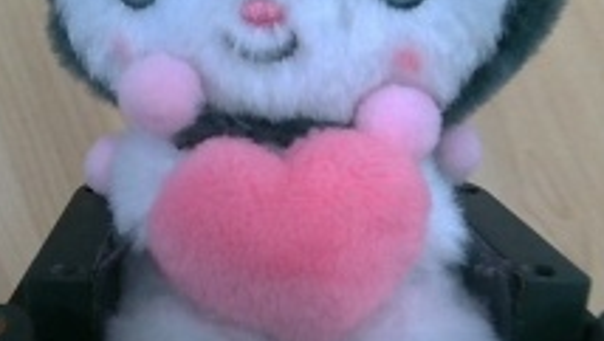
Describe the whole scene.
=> A fluffy white and dark grey stuffed toy with a pink nose and rosy cheeks has a plush pink heart on its front. Black gripper jaws are visible on either side of it. The background is a light wood-like surface.
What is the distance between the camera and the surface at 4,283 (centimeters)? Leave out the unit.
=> 26.3
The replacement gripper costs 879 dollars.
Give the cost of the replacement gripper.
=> The replacement gripper costs 879 dollars.
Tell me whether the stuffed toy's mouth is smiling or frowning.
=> Smiling
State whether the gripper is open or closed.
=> The gripper's jaws are open, with the stuffed toy between them.
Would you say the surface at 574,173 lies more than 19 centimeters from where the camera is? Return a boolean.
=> true
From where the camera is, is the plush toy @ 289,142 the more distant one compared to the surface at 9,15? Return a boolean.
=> false
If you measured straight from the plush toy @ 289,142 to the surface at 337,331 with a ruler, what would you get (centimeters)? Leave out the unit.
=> 2.3
